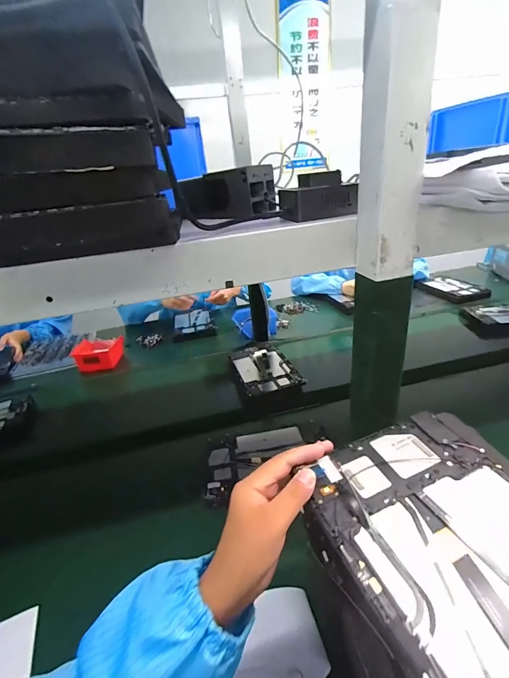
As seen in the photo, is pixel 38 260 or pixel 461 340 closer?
pixel 38 260

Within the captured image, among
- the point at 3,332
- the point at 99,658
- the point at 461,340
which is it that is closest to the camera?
the point at 99,658

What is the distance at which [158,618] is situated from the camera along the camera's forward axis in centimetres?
22.7

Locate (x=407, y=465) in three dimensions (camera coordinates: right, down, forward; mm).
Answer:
(125, 104, 280)

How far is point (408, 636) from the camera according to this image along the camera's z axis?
186 mm

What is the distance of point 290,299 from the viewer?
4.849ft

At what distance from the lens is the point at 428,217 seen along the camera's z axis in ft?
1.156

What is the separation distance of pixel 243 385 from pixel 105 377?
0.485 m

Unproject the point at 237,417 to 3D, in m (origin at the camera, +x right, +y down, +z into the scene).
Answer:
(-0.041, 0.190, 0.832)

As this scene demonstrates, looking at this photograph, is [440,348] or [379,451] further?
[440,348]

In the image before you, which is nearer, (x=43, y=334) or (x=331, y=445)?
(x=331, y=445)

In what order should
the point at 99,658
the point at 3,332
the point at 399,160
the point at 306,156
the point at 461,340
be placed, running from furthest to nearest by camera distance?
the point at 3,332, the point at 461,340, the point at 306,156, the point at 399,160, the point at 99,658

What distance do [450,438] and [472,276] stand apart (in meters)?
1.486

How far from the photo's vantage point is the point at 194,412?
1.071 m

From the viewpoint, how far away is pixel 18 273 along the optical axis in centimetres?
29.7

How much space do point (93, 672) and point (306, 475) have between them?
0.188 meters

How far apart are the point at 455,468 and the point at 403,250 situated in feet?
0.635

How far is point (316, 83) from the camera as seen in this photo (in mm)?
733

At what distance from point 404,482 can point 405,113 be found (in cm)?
29.1

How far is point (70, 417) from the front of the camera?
0.978 meters

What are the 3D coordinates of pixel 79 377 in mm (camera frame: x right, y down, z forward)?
(-546, 121, 1071)

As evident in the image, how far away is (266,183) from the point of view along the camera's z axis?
1.469 feet

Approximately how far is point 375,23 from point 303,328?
987 millimetres
